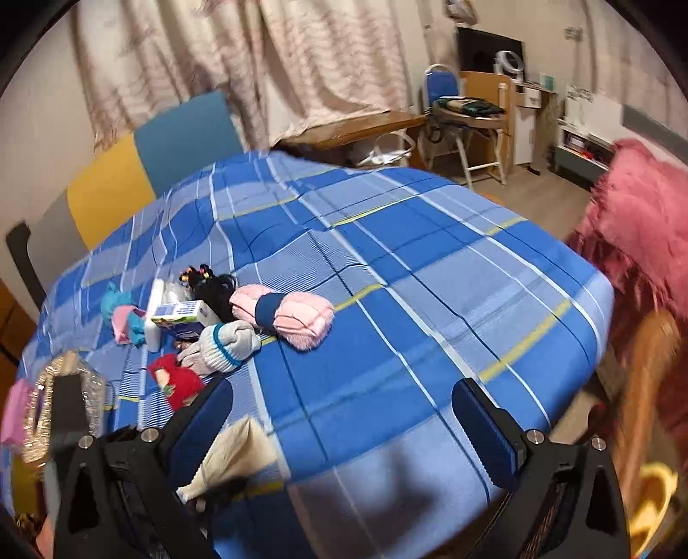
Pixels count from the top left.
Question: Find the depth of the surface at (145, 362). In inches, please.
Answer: 11.6 in

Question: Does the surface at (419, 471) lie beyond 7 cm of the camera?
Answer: yes

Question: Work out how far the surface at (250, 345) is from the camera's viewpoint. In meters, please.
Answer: 0.255 m

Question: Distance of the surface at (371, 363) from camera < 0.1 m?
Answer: no

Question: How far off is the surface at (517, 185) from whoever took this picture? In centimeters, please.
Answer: 142.0 cm

